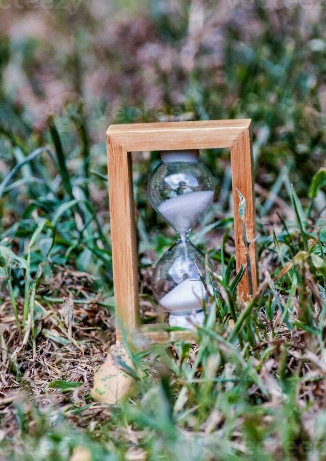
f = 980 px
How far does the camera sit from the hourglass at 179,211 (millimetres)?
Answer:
That's 455 millimetres.
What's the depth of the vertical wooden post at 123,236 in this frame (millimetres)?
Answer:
Maybe 451 millimetres.
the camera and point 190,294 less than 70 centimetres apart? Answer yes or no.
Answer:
Yes
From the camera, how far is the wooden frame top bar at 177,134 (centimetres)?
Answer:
It's 44.3 centimetres away.
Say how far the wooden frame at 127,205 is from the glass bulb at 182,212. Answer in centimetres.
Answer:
roughly 2.6 centimetres
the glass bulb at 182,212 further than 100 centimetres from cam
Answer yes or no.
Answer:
No
